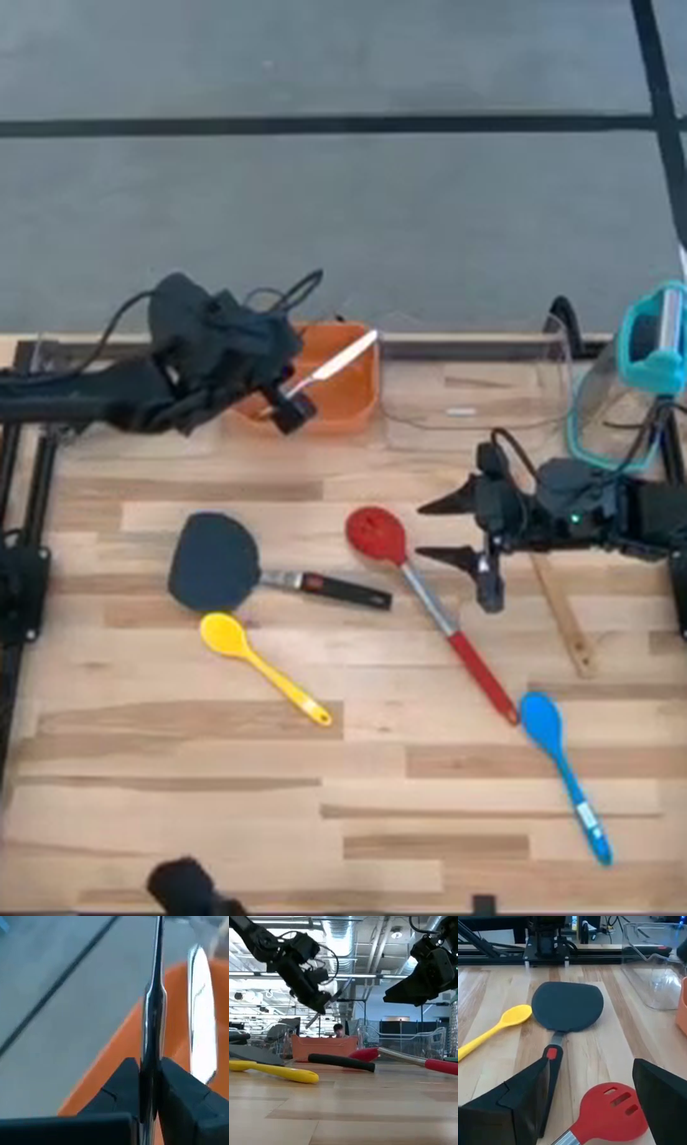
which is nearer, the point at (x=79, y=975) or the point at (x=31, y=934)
the point at (x=79, y=975)

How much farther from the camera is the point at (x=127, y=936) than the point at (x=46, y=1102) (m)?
~0.4 meters

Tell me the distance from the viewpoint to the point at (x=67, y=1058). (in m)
~1.5 meters

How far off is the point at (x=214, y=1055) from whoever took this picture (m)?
~0.2 meters

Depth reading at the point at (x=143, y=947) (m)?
~1.7 meters

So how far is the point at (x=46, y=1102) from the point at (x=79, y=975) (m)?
~0.8 meters

